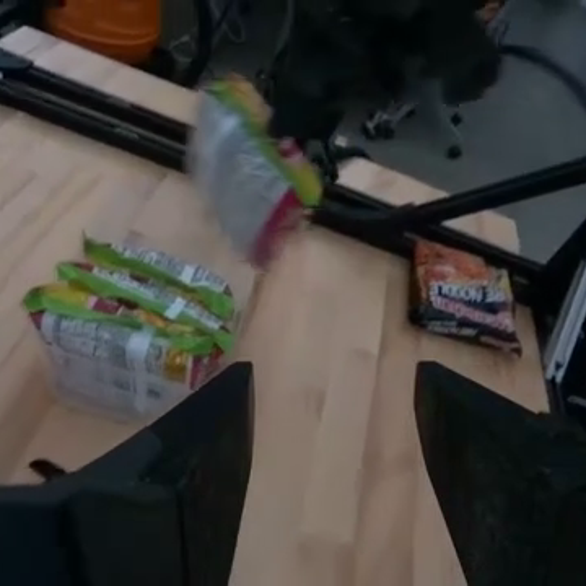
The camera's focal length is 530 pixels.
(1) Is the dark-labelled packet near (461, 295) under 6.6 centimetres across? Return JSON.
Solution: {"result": false}
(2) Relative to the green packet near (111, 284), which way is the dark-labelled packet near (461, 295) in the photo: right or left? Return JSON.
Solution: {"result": "right"}
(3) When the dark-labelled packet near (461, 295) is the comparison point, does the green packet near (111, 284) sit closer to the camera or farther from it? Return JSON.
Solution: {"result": "closer"}
